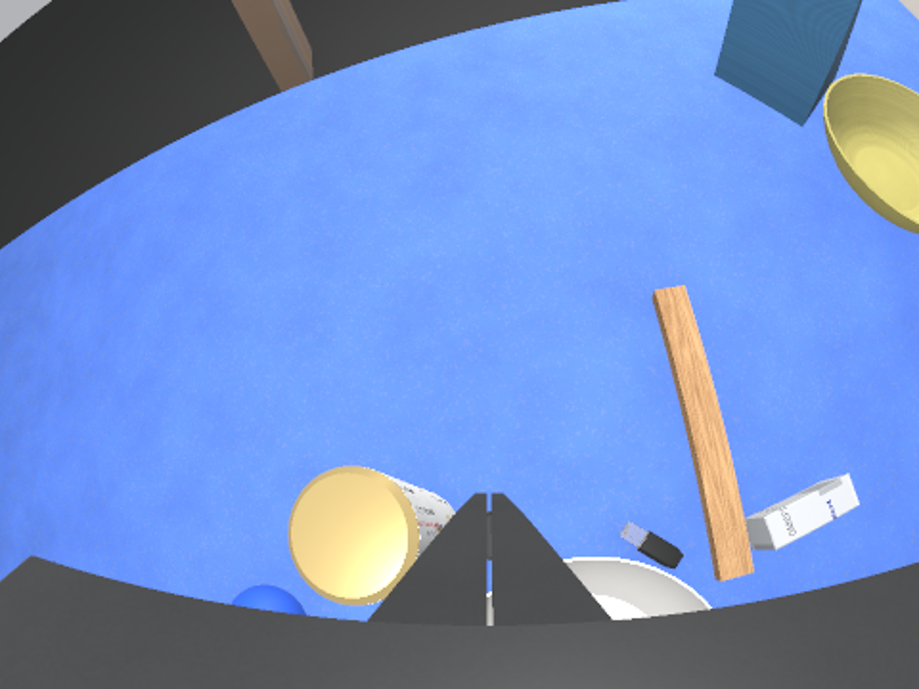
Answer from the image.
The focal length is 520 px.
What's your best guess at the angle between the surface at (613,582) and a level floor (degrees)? 52
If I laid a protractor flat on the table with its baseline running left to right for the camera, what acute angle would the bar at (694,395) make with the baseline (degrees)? 83
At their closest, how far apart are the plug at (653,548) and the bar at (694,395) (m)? 0.020
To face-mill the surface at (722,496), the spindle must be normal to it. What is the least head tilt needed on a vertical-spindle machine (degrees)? 0
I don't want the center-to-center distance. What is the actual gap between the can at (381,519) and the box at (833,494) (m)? 0.187
